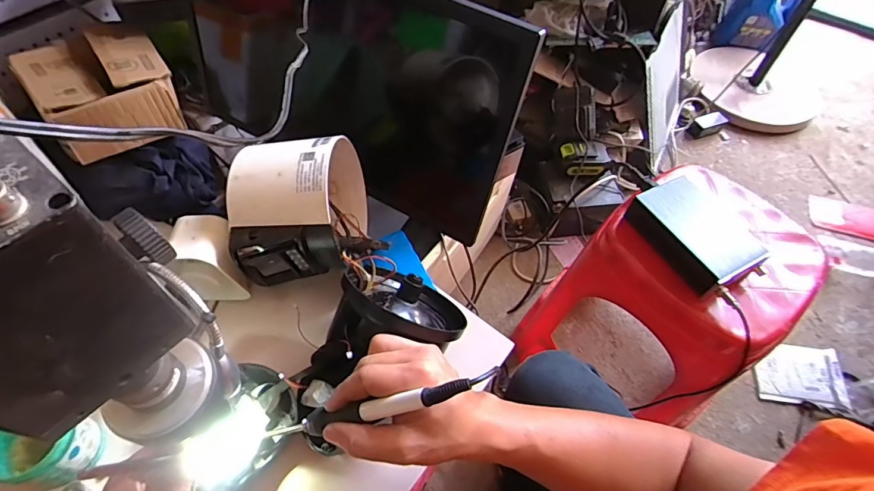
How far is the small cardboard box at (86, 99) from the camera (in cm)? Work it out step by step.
Edges: (39, 114), (169, 70)
True size ≈ 25.3 cm
Size in pixels = √((169 - 39)² + (114 - 70)²) = 137 px
Focal length ≈ 450 px
Distance from the camera = focal length · true size / size in pixels = 450 · 25.3 / 137 = 83.1 cm
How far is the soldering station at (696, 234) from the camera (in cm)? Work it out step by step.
Edges: (653, 187), (740, 278)
True size ≈ 17.4 cm
Size in pixels = √((740 - 653)² + (278 - 187)²) = 126 px
Distance from the camera = focal length · true size / size in pixels = 450 · 17.4 / 126 = 62.1 cm
